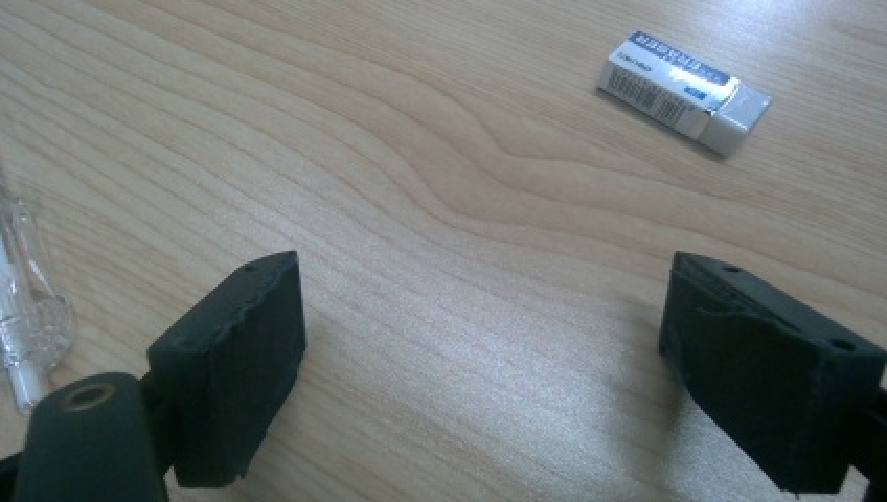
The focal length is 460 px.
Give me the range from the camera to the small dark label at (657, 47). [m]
I'd say 0.132m.

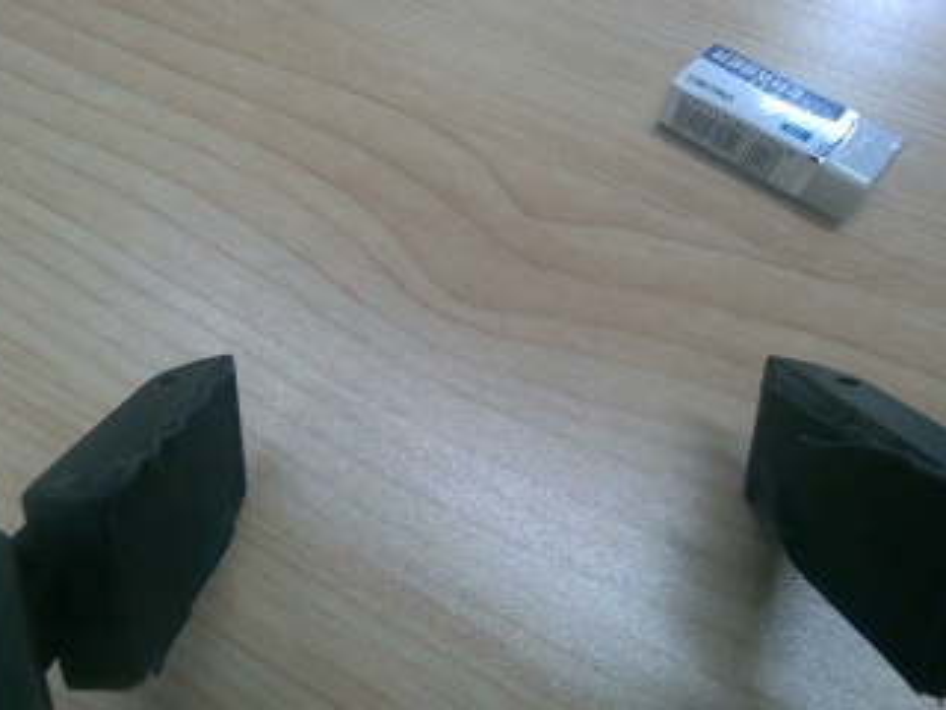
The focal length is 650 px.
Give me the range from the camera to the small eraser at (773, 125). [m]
I'd say 0.125m.

